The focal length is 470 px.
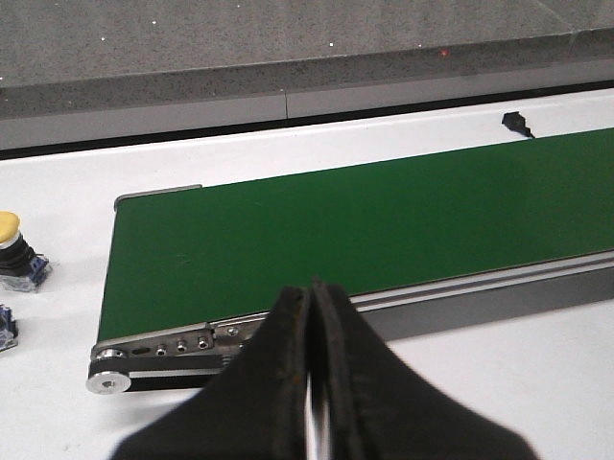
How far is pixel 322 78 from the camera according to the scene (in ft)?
1.953

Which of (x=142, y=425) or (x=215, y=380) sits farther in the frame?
(x=142, y=425)

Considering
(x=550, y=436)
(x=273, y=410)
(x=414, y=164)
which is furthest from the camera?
(x=414, y=164)

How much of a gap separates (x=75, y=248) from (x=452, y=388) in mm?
380

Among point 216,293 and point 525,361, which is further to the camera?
point 525,361

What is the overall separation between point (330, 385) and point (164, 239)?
338 mm

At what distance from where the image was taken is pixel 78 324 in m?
0.417

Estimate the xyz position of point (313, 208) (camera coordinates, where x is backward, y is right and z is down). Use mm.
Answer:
(-419, 5, 0)

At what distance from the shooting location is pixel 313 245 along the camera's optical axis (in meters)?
0.386

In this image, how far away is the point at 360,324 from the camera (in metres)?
0.096

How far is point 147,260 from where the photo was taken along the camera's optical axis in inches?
14.92

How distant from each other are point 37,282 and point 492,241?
0.410 m

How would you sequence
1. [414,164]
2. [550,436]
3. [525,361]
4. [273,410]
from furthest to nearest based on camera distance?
[414,164], [525,361], [550,436], [273,410]

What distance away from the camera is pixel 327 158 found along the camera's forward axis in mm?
580

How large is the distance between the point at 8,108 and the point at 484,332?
56.6cm

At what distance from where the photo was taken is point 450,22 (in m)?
0.627

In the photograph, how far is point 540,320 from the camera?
0.407 m

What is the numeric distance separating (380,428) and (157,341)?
0.970ft

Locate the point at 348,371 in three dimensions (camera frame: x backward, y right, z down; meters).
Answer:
(-0.078, 0.007, 0.027)

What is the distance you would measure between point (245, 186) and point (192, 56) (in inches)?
9.01

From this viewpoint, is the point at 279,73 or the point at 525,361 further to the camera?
the point at 279,73

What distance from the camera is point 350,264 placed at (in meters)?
0.371

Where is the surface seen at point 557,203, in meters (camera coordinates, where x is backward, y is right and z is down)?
(-0.412, 0.217, -0.004)
